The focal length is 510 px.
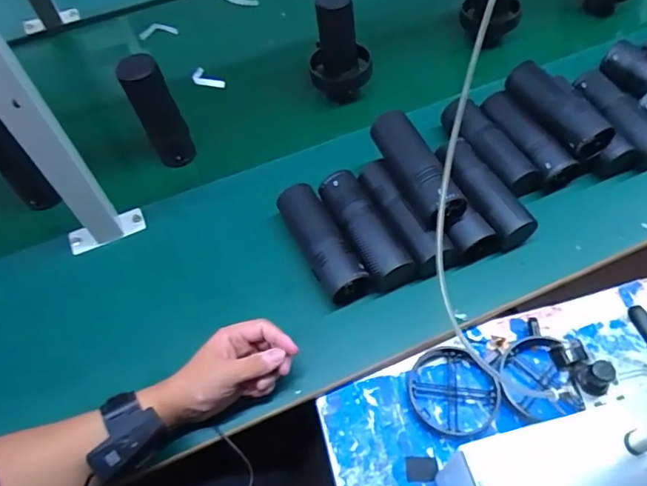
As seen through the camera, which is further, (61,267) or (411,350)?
(61,267)

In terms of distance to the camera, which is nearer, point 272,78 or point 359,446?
point 359,446

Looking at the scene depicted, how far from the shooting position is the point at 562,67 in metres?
0.88

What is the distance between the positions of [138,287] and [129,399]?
9.30 inches

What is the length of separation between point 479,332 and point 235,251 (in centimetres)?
35.1

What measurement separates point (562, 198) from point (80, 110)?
0.80 meters

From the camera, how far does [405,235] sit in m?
0.62

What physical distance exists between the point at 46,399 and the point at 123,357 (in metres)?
0.11

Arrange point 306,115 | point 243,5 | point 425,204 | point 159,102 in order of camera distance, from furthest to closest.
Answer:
point 243,5
point 306,115
point 159,102
point 425,204

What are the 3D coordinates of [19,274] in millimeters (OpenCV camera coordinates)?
(-409, 42, 691)

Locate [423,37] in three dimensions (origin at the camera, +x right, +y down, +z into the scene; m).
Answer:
(0.181, -0.373, 0.931)

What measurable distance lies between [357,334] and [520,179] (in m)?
0.30

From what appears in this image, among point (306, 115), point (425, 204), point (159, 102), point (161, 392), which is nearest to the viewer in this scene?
point (161, 392)

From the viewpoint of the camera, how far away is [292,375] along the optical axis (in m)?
0.59

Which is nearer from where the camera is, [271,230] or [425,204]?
[425,204]

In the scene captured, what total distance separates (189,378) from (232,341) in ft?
0.19

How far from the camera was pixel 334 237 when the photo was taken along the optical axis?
62.0cm

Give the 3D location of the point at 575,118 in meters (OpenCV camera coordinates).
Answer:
(0.329, -0.162, 0.668)

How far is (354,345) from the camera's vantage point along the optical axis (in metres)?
0.61

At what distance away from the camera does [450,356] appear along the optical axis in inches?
23.85

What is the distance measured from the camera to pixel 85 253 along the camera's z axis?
697 millimetres

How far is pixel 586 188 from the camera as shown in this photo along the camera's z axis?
0.72 metres

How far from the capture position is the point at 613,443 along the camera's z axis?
0.40 m
